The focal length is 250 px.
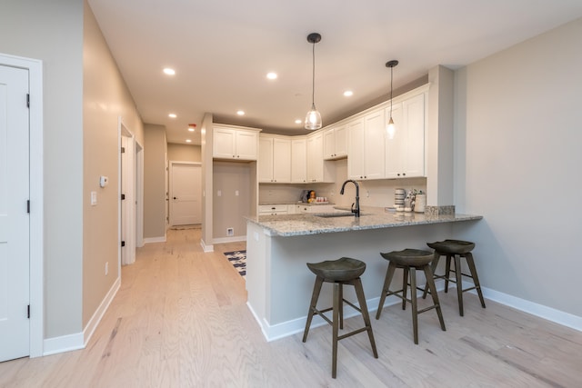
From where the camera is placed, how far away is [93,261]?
2141 mm

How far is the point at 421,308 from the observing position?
2525mm

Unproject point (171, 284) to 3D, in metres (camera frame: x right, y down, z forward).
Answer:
(-1.52, 1.15, 3.13)

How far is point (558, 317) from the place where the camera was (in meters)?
2.25

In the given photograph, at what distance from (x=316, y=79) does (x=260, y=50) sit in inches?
37.2

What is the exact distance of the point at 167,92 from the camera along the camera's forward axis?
12.0 ft

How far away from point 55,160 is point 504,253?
4198mm

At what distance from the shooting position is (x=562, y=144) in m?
2.23

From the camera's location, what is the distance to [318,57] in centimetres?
272

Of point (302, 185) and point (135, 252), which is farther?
point (302, 185)

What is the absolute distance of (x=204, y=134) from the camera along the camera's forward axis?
4859 mm

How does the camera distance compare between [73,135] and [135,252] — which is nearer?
[73,135]

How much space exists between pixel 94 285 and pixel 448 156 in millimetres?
3958

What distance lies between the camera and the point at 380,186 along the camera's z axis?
4.15 m

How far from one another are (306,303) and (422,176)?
2164mm

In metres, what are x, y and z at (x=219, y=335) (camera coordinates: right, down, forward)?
(-0.59, 1.18, 2.05)

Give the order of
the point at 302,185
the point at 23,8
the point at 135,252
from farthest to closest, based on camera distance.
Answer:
1. the point at 302,185
2. the point at 135,252
3. the point at 23,8

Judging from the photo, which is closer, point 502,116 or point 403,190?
point 502,116

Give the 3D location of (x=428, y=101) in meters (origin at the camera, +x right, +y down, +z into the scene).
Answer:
(1.69, -1.14, 3.03)

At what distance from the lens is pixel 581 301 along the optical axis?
7.00 ft

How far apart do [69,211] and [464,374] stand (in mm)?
2990

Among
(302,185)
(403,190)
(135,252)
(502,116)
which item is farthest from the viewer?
(302,185)

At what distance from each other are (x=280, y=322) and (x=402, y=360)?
3.08 feet
